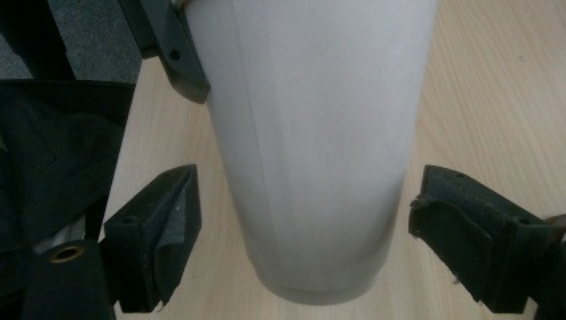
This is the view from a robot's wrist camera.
Based on this photo, what's the distance between the surface at (321, 146) and the surface at (498, 24)? ~0.373 metres
The surface at (463, 47) vs the surface at (515, 298): is the first one farther from the camera? (Y/N) Y
Compare the surface at (321, 146) with the surface at (498, 24): which one is closer to the camera? the surface at (321, 146)
What distance is the surface at (67, 94) from the camera at? ~0.380 metres
distance camera the surface at (231, 215) ~0.196 metres
